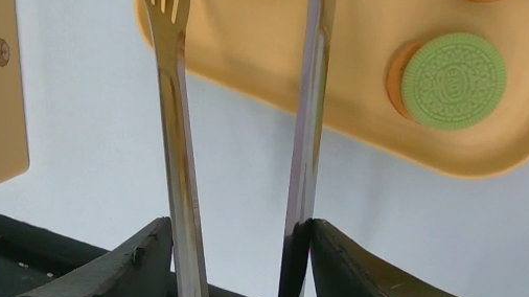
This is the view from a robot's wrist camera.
### To push the green cookie off the farther of the photo's left and right edges, which side of it do I poke, left or right?
A: right B: left
A

### Suppose you trimmed away the right half of the picture. Would most of the green cookie remain?
A: no B: yes
A

